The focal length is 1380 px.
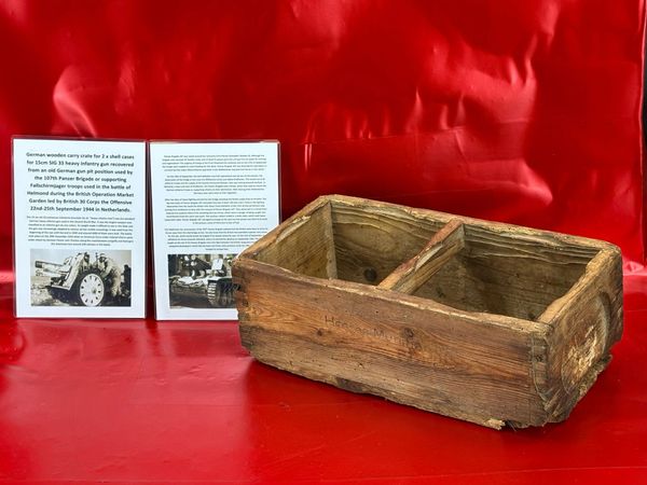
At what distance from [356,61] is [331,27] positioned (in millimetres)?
84

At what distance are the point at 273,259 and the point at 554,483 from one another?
698 millimetres

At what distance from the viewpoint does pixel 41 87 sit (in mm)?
2709

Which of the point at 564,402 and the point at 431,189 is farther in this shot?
the point at 431,189

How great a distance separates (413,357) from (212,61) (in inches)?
28.7

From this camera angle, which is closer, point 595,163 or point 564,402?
point 564,402

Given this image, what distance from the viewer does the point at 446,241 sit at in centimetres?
252

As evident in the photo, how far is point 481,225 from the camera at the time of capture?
2547 millimetres

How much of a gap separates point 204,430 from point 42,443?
0.90 ft

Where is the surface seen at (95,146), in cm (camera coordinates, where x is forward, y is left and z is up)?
(271, 45, 19)

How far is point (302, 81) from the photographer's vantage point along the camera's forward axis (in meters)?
2.67

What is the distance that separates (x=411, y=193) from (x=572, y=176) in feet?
1.05

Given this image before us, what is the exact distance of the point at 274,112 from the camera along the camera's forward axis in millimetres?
2701

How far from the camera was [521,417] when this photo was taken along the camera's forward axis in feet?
7.49

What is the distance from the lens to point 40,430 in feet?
7.79

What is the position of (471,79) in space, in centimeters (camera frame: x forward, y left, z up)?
(264, -28, 31)

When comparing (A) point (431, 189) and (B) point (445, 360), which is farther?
(A) point (431, 189)

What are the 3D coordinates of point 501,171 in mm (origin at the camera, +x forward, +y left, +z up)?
(2730, -353, 140)

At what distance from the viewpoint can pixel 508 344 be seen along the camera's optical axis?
2223 mm

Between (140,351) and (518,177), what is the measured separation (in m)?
0.82

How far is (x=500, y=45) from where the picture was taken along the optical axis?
261 cm
